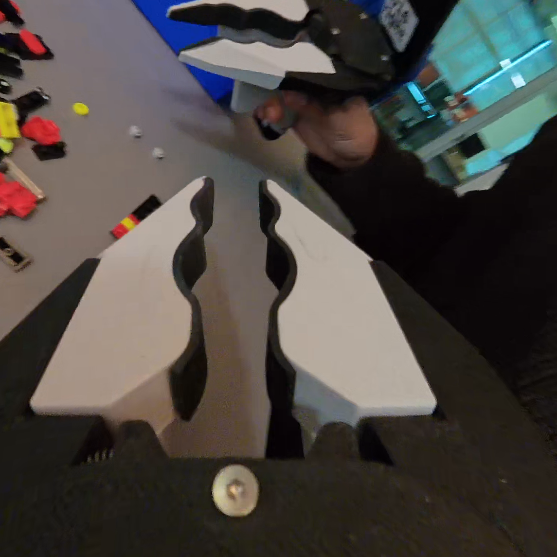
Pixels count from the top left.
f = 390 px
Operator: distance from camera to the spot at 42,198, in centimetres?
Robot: Close to 17 cm.
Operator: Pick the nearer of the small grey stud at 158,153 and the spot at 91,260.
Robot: That would be the spot at 91,260.
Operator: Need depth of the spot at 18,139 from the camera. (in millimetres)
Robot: Somewhere near 176 mm.
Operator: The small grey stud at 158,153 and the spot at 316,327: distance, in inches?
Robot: Around 9 in.
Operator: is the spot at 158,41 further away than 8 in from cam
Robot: Yep.
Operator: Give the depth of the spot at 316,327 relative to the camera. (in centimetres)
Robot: Approximately 8 cm.
